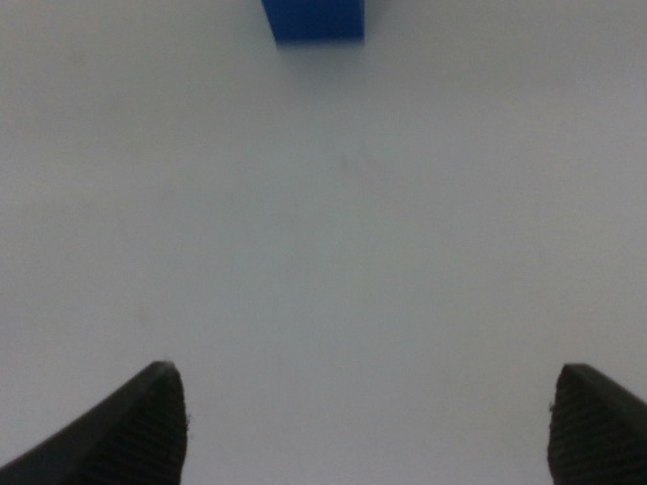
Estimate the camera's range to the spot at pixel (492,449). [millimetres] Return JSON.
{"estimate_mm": 285}
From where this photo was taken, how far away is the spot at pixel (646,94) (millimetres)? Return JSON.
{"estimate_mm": 318}
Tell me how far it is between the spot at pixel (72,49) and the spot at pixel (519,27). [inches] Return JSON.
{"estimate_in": 10.4}
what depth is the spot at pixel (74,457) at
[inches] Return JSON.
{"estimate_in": 3.2}
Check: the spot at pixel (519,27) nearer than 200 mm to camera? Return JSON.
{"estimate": false}
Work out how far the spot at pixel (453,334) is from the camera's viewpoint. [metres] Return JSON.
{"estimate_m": 0.301}
